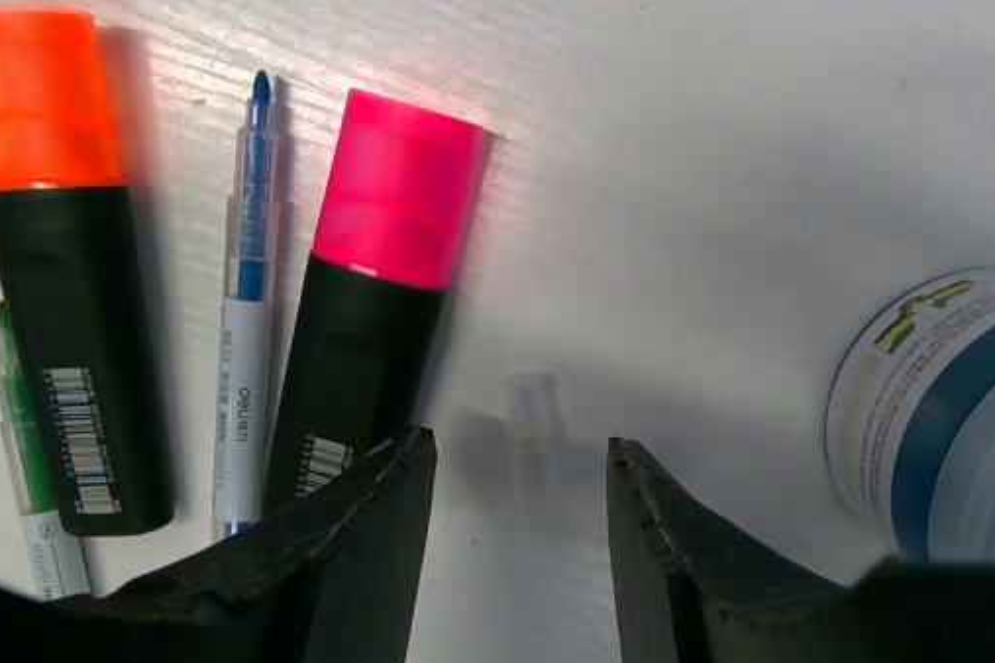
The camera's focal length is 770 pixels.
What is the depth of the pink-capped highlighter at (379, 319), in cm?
14.7
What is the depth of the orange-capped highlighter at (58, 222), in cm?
14.9
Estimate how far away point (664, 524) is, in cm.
9.7
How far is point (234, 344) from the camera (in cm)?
15.7
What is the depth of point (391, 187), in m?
0.142
